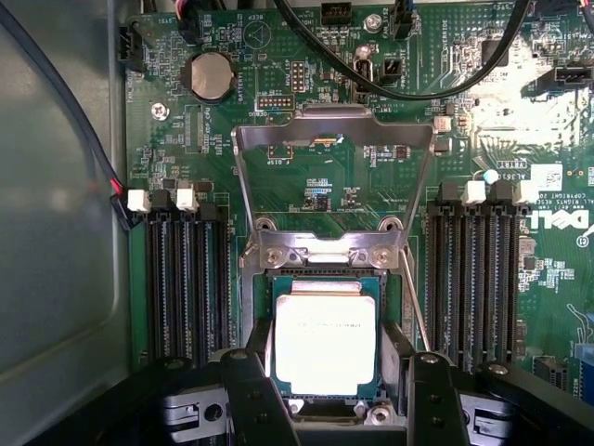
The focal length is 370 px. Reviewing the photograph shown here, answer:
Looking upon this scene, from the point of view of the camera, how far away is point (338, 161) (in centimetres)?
16.0

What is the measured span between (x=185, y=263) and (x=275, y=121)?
75 mm

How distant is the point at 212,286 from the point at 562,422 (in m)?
0.130

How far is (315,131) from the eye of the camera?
0.362 feet

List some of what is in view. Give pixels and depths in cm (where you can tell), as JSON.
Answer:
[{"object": "thin lever", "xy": [414, 296], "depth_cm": 15.8}, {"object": "cpu", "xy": [325, 341], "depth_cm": 14.1}, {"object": "socket", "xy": [325, 277], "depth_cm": 15.4}, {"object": "load plate", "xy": [334, 115], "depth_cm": 10.6}, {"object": "green motherboard", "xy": [227, 128]}]

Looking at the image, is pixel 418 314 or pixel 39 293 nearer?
pixel 39 293

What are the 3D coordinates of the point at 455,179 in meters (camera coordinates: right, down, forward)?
(0.069, -0.021, 0.158)

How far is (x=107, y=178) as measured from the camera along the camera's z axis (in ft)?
0.510

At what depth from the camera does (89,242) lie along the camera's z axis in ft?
0.473

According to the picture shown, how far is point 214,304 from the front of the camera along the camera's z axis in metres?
0.165

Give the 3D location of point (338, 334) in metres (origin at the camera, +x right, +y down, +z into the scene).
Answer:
(0.016, 0.041, 0.141)

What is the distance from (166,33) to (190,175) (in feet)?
0.210

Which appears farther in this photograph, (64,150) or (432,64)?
(432,64)

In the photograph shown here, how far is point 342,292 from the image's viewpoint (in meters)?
0.147

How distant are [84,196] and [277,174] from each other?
0.078 metres

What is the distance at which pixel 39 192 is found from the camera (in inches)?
4.65

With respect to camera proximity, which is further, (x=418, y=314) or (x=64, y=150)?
(x=418, y=314)

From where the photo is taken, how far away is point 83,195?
0.459 ft
